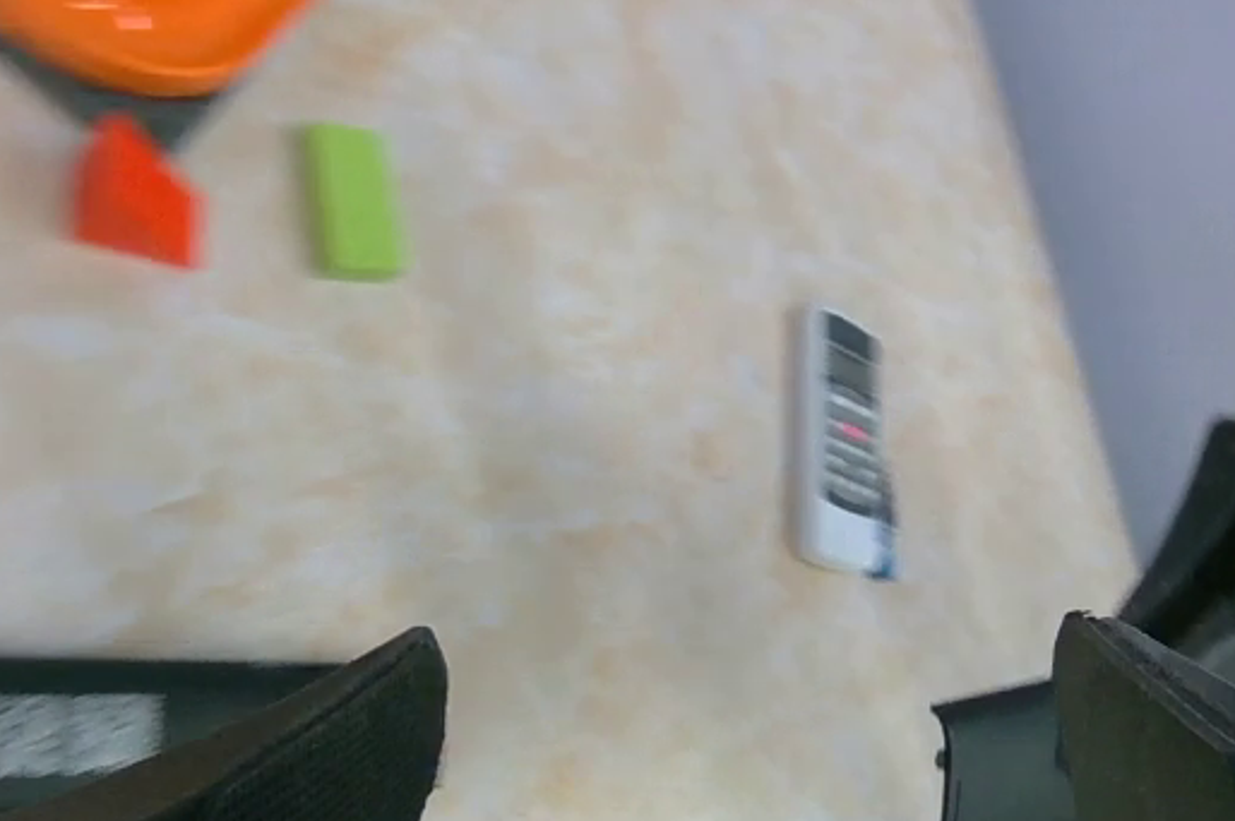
<question>From the camera's point of view, is the cover or the white remote farther away?</question>
<answer>the white remote</answer>
<question>Any idea how far the white remote at (842, 440) is from the cover at (991, 776)?</question>
<answer>approx. 12.5 inches</answer>
<question>So how long's the white remote?</question>
<answer>approx. 5.3 inches</answer>
